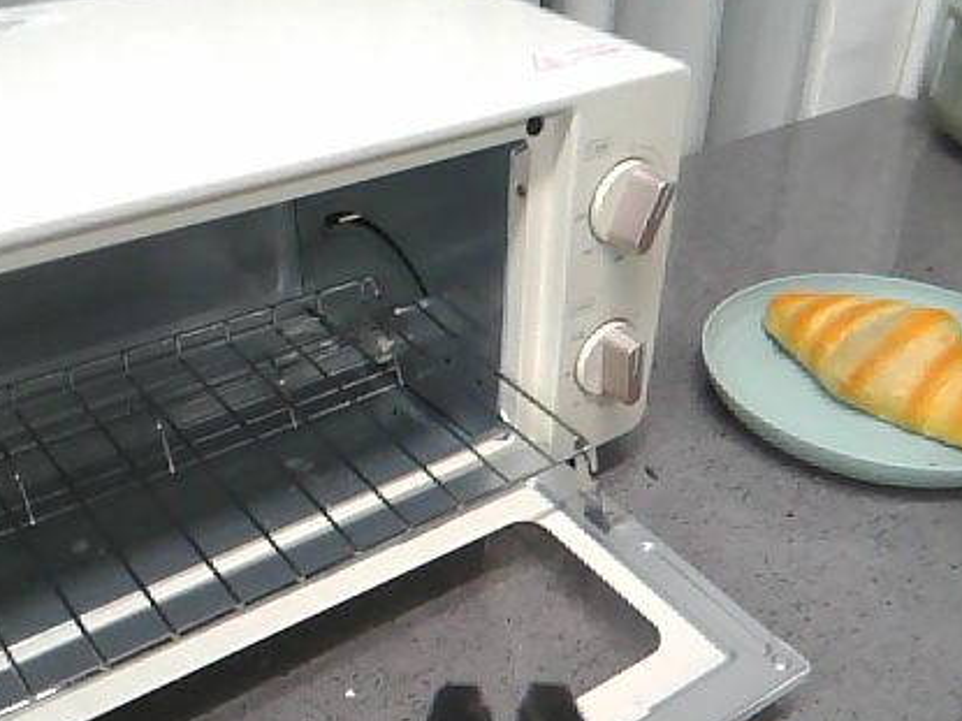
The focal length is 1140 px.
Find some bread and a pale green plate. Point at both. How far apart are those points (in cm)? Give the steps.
Bread: at (898, 360), depth ≈ 59.3 cm
Pale green plate: at (768, 390), depth ≈ 62.7 cm
Offset across the image ≈ 6.0 cm
Depth offset = 62.7 - 59.3 = 3.4 cm
Distance = sqrt(offset across the image^2 + depth offset^2) = sqrt(6.0^2 + 3.4^2) = 6.9 cm
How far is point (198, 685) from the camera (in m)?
0.445
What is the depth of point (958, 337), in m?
0.607
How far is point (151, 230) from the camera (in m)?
0.341
